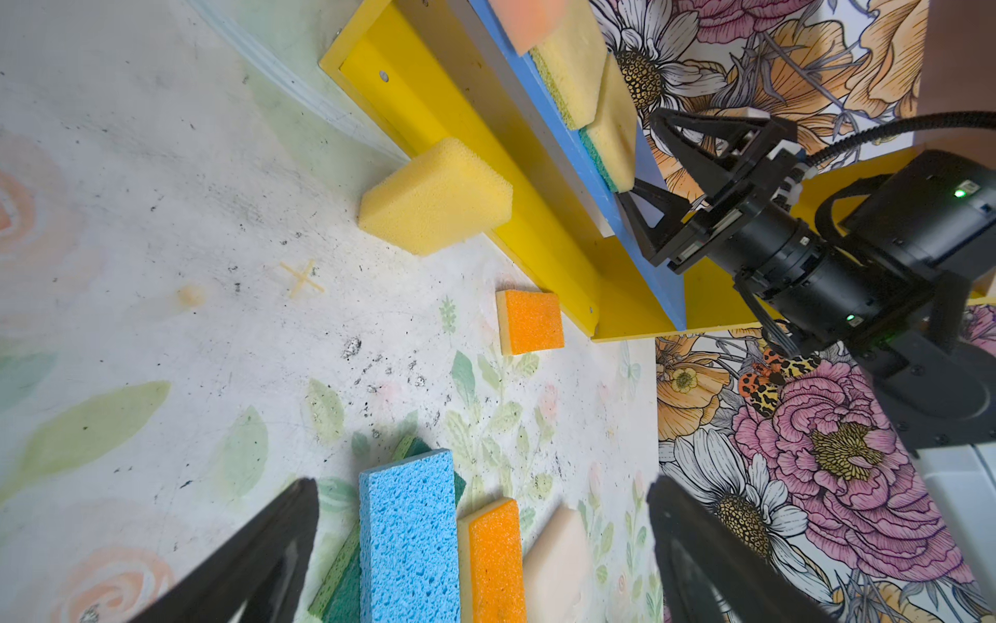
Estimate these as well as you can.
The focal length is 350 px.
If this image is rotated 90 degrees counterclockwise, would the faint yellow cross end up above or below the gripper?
below

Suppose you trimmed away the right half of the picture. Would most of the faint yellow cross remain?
yes

